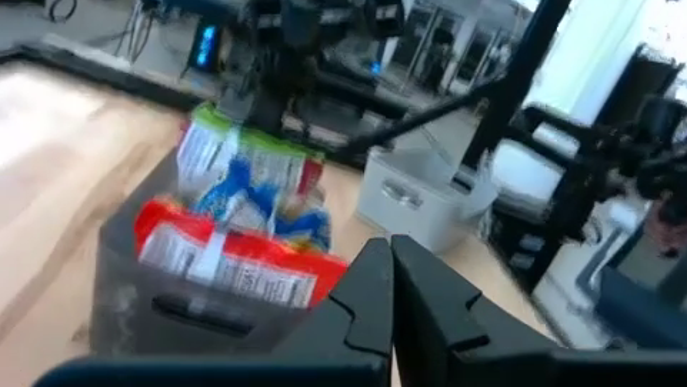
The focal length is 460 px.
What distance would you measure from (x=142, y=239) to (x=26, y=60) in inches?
23.37

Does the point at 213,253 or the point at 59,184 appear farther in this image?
the point at 59,184

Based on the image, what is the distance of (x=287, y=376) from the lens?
0.036m

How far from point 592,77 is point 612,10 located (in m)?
0.576

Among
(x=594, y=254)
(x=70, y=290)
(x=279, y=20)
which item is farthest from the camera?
(x=594, y=254)

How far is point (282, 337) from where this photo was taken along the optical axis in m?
0.268

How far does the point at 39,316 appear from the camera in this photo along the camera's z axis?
0.288 m

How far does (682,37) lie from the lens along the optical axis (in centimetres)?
396.2

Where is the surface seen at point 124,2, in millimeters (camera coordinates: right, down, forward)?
(-2352, -2061, 4867)

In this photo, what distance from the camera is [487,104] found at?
779mm

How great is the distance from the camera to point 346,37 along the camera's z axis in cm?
58.9

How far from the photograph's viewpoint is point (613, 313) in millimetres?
1582

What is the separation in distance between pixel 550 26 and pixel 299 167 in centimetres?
55.6

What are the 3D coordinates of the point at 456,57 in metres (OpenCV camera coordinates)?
(1.201, -1.448, 4.868)

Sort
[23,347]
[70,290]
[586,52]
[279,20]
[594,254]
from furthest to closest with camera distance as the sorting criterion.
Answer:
[586,52], [594,254], [279,20], [70,290], [23,347]

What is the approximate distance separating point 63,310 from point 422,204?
15.36 inches

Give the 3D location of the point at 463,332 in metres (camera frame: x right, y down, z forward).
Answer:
(0.016, 0.019, 0.064)

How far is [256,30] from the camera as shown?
22.17 inches

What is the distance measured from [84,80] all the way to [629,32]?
461.7 cm

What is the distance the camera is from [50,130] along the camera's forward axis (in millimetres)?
507

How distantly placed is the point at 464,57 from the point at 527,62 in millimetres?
4437

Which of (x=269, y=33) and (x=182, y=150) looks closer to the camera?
(x=182, y=150)

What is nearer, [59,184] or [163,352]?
[163,352]
